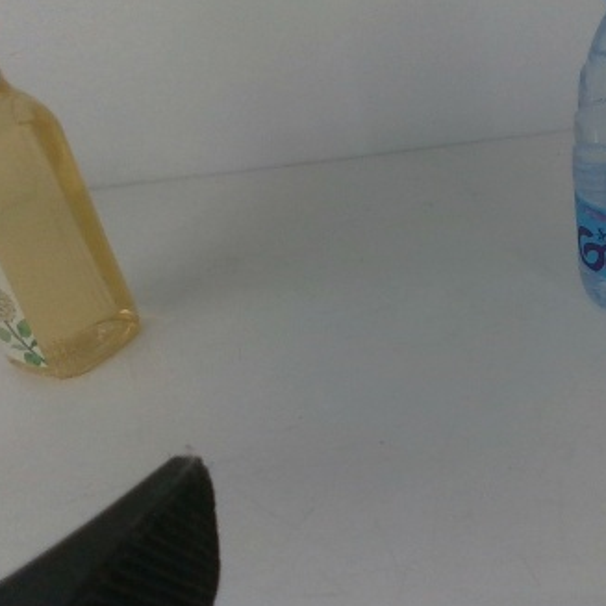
* **tool tip to the tea bottle seen at (6, 204) along axis:** 27.3 centimetres
* **the tea bottle seen at (6, 204) left/right of gripper:** Left
